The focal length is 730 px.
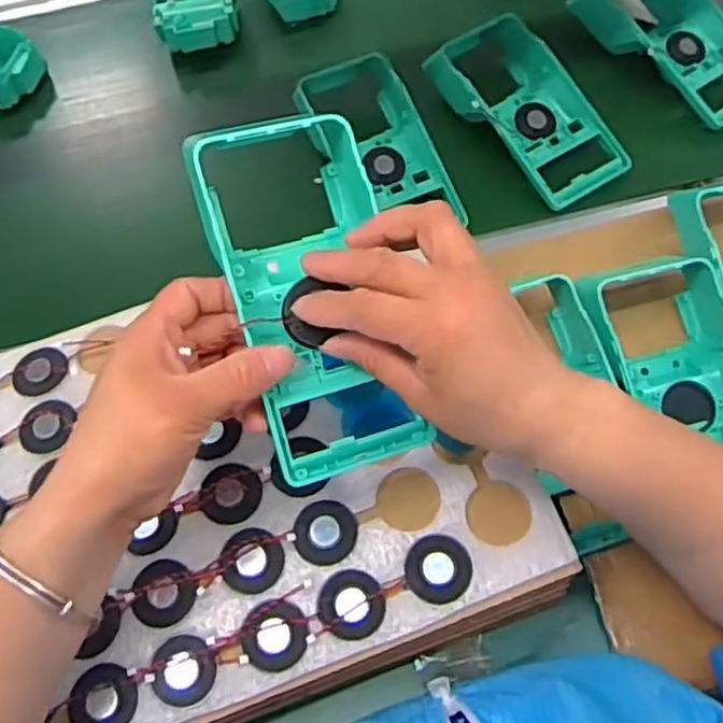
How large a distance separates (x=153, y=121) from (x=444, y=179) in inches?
18.64

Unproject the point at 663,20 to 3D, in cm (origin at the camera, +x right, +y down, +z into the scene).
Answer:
(28.2, -31.8, 68.3)

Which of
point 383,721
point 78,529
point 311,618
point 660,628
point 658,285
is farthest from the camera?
point 658,285

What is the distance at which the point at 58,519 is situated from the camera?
0.30 metres

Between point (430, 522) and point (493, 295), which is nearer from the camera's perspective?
point (493, 295)

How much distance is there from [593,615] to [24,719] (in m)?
0.31

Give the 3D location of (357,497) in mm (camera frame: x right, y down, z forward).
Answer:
(-2, 74, 399)

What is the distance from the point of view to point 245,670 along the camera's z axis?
0.36m

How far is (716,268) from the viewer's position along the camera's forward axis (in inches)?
19.06

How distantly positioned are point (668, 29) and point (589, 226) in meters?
0.25

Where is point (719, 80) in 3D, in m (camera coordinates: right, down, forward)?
(0.319, -0.251, 0.653)

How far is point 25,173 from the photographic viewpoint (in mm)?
840

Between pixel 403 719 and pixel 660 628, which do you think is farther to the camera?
pixel 660 628

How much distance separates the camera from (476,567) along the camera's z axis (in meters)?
0.38

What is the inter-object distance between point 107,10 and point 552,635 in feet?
2.62

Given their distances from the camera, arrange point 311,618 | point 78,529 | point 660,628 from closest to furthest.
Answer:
point 78,529 → point 311,618 → point 660,628

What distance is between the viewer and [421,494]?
399 millimetres

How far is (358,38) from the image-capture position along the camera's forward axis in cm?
73.5

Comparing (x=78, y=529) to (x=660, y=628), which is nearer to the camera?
(x=78, y=529)

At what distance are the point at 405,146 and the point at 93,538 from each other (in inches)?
16.52

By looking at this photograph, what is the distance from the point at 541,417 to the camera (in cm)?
32.0

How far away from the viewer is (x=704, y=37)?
0.66 metres

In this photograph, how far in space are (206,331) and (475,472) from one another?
6.47 inches
